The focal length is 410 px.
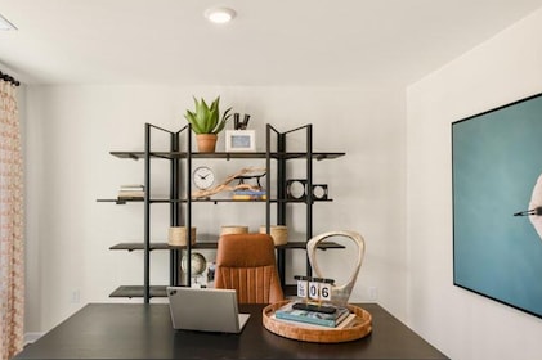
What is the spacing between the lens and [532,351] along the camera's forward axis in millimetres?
2377

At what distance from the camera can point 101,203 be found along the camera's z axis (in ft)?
11.9

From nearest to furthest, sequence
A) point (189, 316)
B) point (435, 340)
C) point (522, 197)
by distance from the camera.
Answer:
point (189, 316) < point (522, 197) < point (435, 340)

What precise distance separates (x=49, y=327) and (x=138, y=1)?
300 cm

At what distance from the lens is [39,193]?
3.57m

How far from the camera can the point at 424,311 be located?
357cm

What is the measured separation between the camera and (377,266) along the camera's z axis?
3.86 meters

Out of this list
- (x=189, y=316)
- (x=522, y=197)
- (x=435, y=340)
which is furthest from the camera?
(x=435, y=340)

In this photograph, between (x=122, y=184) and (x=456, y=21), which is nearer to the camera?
(x=456, y=21)

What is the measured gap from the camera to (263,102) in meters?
3.82

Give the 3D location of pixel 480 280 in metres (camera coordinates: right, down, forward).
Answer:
(1.38, 0.68, 2.79)

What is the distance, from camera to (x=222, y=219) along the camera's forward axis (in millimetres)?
3697

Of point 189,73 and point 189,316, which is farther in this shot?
point 189,73

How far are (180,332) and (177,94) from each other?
257 cm

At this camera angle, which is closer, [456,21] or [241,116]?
[456,21]

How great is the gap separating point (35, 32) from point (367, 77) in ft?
8.43

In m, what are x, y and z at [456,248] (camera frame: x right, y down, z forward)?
(1.34, 0.51, 3.07)

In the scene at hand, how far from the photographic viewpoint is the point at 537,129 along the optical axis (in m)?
2.37

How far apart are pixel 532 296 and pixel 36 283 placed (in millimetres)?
3798

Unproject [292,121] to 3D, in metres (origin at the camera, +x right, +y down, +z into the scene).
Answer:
(0.19, -0.53, 3.85)

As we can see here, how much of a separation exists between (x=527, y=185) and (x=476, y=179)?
17.7 inches

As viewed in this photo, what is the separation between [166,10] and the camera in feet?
7.51

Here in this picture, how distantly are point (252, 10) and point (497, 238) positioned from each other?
6.60ft
